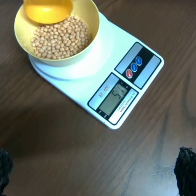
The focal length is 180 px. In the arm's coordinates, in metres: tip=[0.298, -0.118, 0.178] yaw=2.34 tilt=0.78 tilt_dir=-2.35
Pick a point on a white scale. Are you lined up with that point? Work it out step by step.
White scale: at (129, 82)
Where the gripper would land if lowered straight down: (96, 158)
Gap right in the image ≈ 0.051 m
Gap up in the image ≈ 0.119 m
Image right, in the arm's axes = (cos(yaw), sin(yaw)) = (cos(2.34), sin(2.34)) = (-0.696, 0.718)
Image up, in the arm's axes = (-sin(yaw), cos(yaw)) = (-0.718, -0.696)
Move = gap right · image right + gap up · image up = 0.051 · (-0.696, 0.718) + 0.119 · (-0.718, -0.696) = (-0.121, -0.046) m
Target = tip + move = (0.298, -0.118) + (-0.121, -0.046) = (0.177, -0.164) m
Length of the move = √((-0.121)² + (-0.046)²) = 0.129 m
Lined up (within 0.02 m)? 0.129 ≥ 0.02, so no
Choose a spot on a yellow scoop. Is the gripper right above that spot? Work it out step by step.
Yellow scoop: at (47, 10)
Where the gripper would land if lowered straight down: (96, 158)
Gap right in the image ≈ -0.073 m
Gap up in the image ≈ 0.207 m
Image right, in the arm's axes = (cos(yaw), sin(yaw)) = (cos(2.34), sin(2.34)) = (-0.696, 0.718)
Image up, in the arm's axes = (-sin(yaw), cos(yaw)) = (-0.718, -0.696)
Move = gap right · image right + gap up · image up = -0.073 · (-0.696, 0.718) + 0.207 · (-0.718, -0.696) = (-0.098, -0.196) m
Target = tip + move = (0.298, -0.118) + (-0.098, -0.196) = (0.200, -0.314) m
Length of the move = √((-0.098)² + (-0.196)²) = 0.219 m
Lined up (within 0.02 m)? 0.219 ≥ 0.02, so no
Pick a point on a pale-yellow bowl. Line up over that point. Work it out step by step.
Pale-yellow bowl: at (57, 32)
Where the gripper would land if lowered straight down: (96, 158)
Gap right in the image ≈ -0.063 m
Gap up in the image ≈ 0.188 m
Image right, in the arm's axes = (cos(yaw), sin(yaw)) = (cos(2.34), sin(2.34)) = (-0.696, 0.718)
Image up, in the arm's axes = (-sin(yaw), cos(yaw)) = (-0.718, -0.696)
Move = gap right · image right + gap up · image up = -0.063 · (-0.696, 0.718) + 0.188 · (-0.718, -0.696) = (-0.091, -0.176) m
Target = tip + move = (0.298, -0.118) + (-0.091, -0.176) = (0.207, -0.294) m
Length of the move = √((-0.091)² + (-0.176)²) = 0.198 m
Lined up already (within 0.02 m)? 0.198 ≥ 0.02, so no
